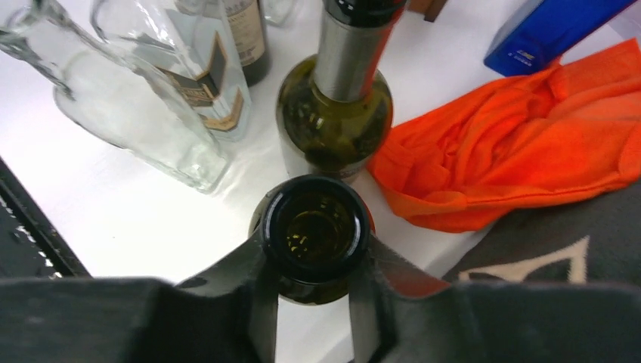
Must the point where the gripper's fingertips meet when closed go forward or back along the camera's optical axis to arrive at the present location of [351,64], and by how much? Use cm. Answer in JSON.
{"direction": "back", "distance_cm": 2.0}

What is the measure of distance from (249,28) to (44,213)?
302 millimetres

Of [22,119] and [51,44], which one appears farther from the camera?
[22,119]

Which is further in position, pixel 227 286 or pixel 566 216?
pixel 566 216

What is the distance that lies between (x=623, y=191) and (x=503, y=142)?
0.105 m

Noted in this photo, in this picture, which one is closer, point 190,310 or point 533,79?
point 190,310

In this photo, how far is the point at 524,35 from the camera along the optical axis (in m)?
0.357

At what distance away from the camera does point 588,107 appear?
0.333m

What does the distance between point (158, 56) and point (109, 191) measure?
0.745 ft

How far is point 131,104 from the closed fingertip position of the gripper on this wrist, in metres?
0.126

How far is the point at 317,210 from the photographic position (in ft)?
0.376

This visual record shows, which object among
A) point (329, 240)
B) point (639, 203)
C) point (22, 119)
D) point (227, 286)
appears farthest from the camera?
point (22, 119)

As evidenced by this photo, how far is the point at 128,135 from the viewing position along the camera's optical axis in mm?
195

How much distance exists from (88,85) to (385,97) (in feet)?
0.515

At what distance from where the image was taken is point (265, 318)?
0.299ft

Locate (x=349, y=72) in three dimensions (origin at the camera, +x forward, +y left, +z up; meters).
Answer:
(0.136, -0.013, 0.046)

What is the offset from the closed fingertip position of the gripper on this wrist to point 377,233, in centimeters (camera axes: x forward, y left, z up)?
(22.1, -6.8, -4.1)

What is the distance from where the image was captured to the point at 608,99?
0.346 meters

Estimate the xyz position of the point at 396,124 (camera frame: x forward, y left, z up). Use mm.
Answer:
(398, -95, 71)

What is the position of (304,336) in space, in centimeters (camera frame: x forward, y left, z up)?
(34.6, 1.6, -16.4)

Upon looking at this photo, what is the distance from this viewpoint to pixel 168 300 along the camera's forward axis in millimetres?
40

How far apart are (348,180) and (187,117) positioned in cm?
12.5

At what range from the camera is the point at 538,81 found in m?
0.389

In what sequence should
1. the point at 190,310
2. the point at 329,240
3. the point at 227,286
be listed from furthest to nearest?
the point at 329,240 → the point at 227,286 → the point at 190,310

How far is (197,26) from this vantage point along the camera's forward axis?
207mm

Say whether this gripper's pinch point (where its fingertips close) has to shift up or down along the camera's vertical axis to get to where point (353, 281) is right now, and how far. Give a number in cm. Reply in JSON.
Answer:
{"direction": "down", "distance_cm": 1.8}

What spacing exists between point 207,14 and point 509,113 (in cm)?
31.2
